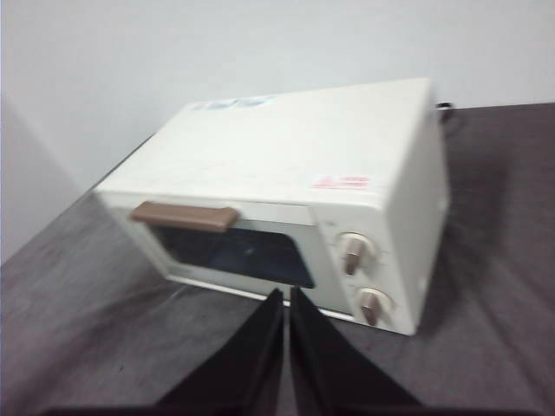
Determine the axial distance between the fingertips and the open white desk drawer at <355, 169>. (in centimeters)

I can't see the open white desk drawer here.

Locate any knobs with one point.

<354, 253>

